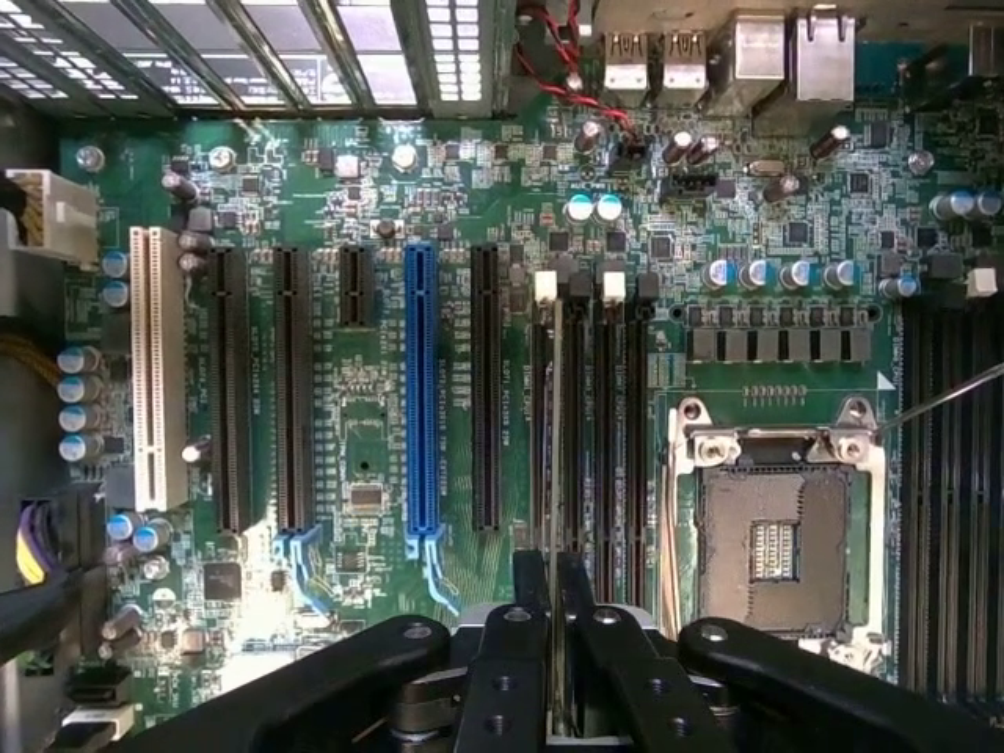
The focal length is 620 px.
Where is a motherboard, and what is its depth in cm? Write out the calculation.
Location: (402, 353)
Endpoints: (74, 426), (900, 382)
Size in pixels = sqrt((900 - 74)^2 + (426 - 382)^2) = 827 px
True size: about 26.7 cm
Distance from the camera = focal length * true size / size in pixels = 620 * 26.7 / 827 = 20.0 cm
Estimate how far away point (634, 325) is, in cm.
19.7
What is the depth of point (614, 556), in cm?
20.2
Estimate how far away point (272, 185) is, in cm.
19.9
